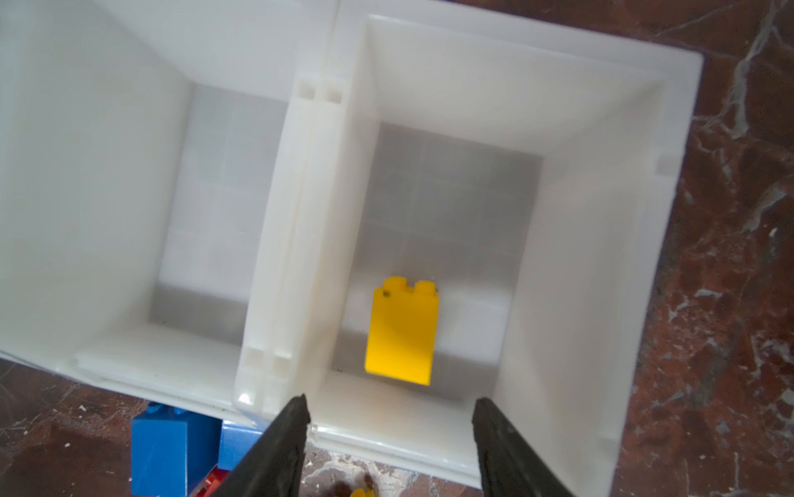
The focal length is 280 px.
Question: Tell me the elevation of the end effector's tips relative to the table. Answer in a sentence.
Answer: To bring its tips level with the table, the hand must descend 81 millimetres.

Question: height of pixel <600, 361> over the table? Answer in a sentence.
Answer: Pixel <600, 361> is 77 millimetres above the table.

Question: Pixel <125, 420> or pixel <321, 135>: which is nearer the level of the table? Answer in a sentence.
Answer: Of pixel <125, 420> and pixel <321, 135>, pixel <125, 420> is lower.

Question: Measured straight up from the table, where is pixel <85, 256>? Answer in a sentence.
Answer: Relative to the table, the height of pixel <85, 256> is 49 millimetres.

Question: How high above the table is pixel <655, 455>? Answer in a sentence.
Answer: Pixel <655, 455> is 0 millimetres above the table.

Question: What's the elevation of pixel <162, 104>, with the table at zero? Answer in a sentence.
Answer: Pixel <162, 104> is 22 millimetres above the table.

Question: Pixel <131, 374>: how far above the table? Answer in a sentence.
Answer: Measured up from the table, pixel <131, 374> is at 44 millimetres.

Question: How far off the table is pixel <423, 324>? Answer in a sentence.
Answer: Pixel <423, 324> is 37 millimetres above the table.

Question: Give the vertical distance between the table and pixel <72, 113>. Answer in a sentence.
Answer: Pixel <72, 113> is 63 millimetres above the table.

